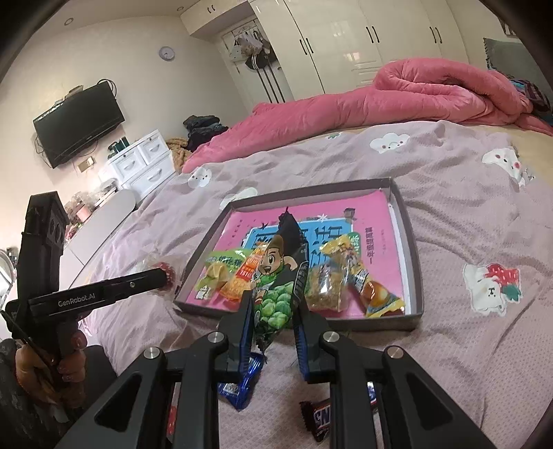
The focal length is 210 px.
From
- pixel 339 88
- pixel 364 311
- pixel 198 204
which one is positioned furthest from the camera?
pixel 339 88

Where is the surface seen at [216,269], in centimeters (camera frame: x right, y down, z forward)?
(-7.6, 3.6, 27.1)

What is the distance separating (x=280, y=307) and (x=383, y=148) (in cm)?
45.2

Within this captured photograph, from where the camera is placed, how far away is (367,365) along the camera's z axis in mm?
62

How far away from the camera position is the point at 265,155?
54.8cm

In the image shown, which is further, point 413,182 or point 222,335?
point 413,182

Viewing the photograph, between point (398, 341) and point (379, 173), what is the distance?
0.899ft

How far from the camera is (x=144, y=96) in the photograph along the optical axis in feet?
4.732

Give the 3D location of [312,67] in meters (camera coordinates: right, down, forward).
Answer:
(0.445, -1.993, 1.794)

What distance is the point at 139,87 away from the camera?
135.2 cm

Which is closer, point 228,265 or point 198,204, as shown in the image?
point 228,265

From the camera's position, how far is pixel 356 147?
0.411 metres

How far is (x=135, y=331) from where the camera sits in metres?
0.272

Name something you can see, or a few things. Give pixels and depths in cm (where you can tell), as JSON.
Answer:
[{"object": "dark chocolate bar", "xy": [319, 421], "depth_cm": 11.5}, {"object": "blue wrapper", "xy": [241, 383]}, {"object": "box", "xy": [411, 269], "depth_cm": 18.5}, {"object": "rolled pink quilt", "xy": [414, 93]}]

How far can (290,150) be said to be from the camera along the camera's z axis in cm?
51.9

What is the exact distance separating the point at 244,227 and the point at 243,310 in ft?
0.927

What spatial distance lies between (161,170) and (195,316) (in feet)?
5.159

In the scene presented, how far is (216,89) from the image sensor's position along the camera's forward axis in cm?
233.8
